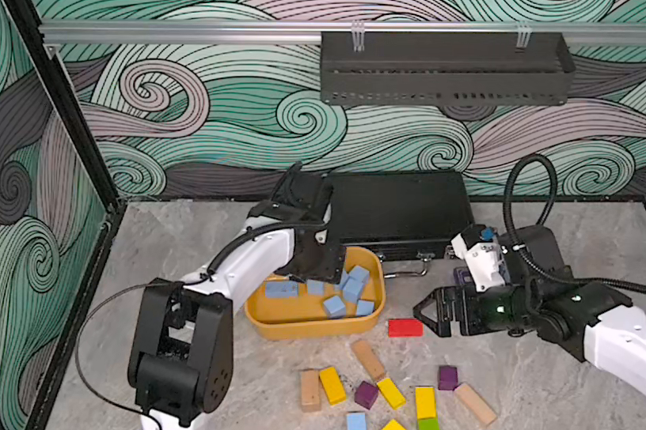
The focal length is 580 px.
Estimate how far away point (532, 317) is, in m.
0.65
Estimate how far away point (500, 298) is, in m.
0.73
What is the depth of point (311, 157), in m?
1.20
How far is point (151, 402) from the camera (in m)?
0.61
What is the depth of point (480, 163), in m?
1.21
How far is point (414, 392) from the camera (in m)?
0.94
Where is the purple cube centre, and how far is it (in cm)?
(366, 394), 93.1 cm
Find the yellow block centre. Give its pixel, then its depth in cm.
(389, 391), 94.2 cm
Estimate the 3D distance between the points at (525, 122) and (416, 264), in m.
0.36
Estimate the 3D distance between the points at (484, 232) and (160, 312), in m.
0.43
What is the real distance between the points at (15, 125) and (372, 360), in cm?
70.9
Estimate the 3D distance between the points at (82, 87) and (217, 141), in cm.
26.0
